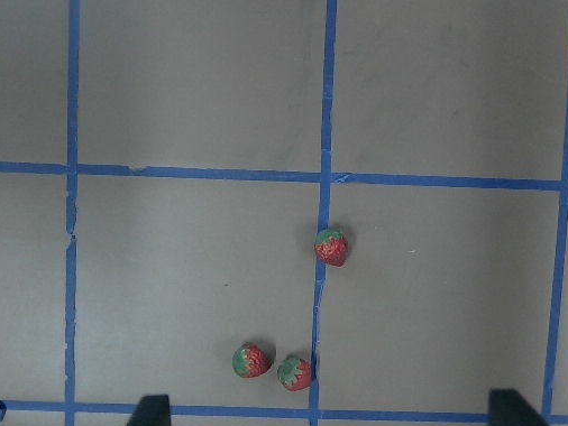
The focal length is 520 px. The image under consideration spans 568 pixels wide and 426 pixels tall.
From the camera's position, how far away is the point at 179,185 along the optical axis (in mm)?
501

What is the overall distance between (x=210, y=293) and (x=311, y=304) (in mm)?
100

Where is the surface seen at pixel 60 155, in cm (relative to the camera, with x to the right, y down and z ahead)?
(-21.3, -5.5, 49.7)

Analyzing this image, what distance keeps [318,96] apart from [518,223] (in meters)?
0.231

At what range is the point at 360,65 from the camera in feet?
1.626

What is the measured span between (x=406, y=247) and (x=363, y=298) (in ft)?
0.218

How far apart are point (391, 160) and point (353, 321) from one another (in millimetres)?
162

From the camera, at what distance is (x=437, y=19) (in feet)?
1.618

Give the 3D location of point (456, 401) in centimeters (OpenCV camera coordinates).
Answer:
(17.3, 19.0, 51.9)

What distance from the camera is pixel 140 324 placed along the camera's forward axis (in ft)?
1.672

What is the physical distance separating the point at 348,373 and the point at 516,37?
14.33 inches

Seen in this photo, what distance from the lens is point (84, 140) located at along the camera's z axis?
49.7 centimetres

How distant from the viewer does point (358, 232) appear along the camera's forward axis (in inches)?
19.96

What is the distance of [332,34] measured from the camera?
1.618ft

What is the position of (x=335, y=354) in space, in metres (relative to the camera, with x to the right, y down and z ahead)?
(0.051, 0.141, 0.515)

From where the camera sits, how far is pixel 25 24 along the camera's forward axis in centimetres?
48.9

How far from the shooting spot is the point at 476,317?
0.514 meters

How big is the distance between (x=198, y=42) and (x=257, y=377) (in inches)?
12.98
